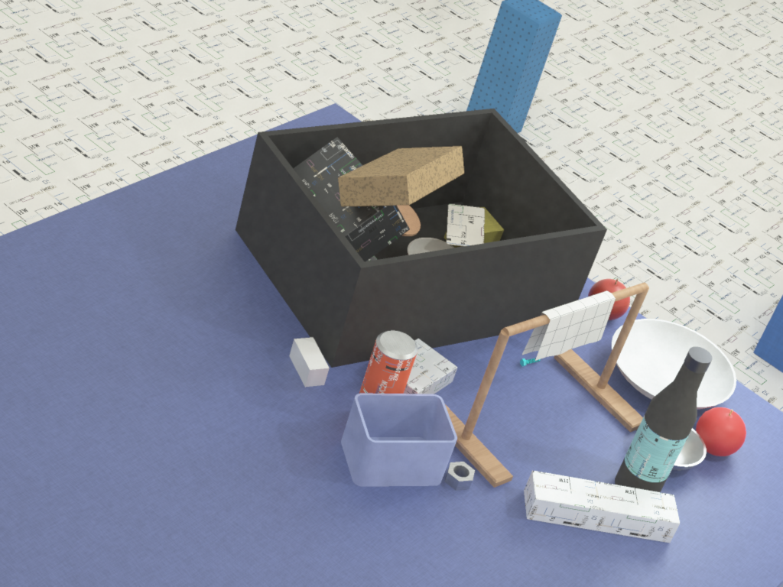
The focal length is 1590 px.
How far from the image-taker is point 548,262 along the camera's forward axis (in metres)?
2.178

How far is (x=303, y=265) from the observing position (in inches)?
83.28

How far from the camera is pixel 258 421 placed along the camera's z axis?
1976 mm

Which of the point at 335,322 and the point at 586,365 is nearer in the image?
the point at 335,322

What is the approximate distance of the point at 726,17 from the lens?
4.718m

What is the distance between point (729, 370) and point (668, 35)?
245.6cm

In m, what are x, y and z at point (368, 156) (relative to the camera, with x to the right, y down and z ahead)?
(-0.034, -0.198, 2.294)

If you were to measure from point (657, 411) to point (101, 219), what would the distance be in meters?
0.816

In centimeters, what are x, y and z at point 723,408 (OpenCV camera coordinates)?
(44.7, 15.5, 213.3)

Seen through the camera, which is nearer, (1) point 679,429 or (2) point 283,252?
(1) point 679,429

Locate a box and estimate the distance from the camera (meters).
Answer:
(401, 176), 2.034 meters

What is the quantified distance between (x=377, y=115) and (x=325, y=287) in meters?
1.781

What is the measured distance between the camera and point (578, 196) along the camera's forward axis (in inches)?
147.32

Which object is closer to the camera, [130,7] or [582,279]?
[582,279]

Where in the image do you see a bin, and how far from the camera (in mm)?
[398,426], 1999 mm

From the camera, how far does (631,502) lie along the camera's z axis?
1.973 m

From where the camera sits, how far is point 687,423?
6.405 feet

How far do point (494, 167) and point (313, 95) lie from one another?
4.872ft

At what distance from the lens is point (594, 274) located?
138.07 inches
